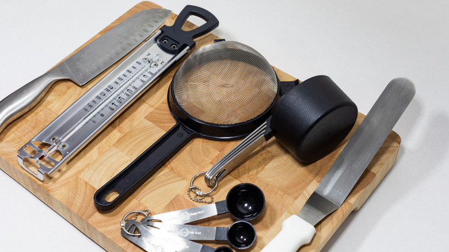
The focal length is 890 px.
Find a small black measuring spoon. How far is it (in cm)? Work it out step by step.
Position in the image: (233, 205)
Endpoints: (141, 222), (263, 198)
Size in the image = √((263 - 141)² + (222 - 198)²) = 124 px
Physical size ≈ 13.2 cm
Depth = focal length · physical size / size in the image = 890 · 13.2 / 124 = 94.7 cm
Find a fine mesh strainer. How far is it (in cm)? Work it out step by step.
Position in the image: (204, 109)
Endpoints: (95, 205), (263, 57)
Size in the image = √((263 - 95)² + (205 - 57)²) = 224 px
Physical size ≈ 25.2 cm
Depth = focal length · physical size / size in the image = 890 · 25.2 / 224 = 100.1 cm
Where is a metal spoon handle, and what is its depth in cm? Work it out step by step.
Position in the image: (189, 213)
Endpoints: (141, 221), (226, 207)
Size in the image = √((226 - 141)² + (221 - 207)²) = 86 px
Physical size ≈ 9.1 cm
Depth = focal length · physical size / size in the image = 890 · 9.1 / 86 = 94.2 cm
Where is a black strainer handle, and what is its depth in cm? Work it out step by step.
Position in the image: (142, 167)
Endpoints: (96, 206), (188, 129)
Size in the image = √((188 - 96)² + (206 - 129)²) = 120 px
Physical size ≈ 13.1 cm
Depth = focal length · physical size / size in the image = 890 · 13.1 / 120 = 97.2 cm
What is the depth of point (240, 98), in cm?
99.9
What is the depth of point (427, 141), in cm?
109.2
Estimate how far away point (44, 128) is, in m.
0.991
